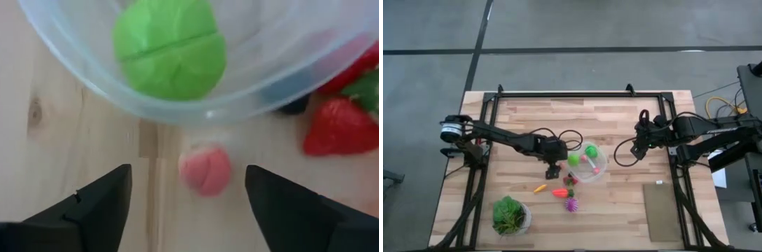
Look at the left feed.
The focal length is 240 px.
[INFO] sideways move to the strawberry located at column 342, row 125: Right by 68 millimeters.
[INFO] Vertical direction from the gripper axis to the strawberry located at column 342, row 125 in wrist view: Up.
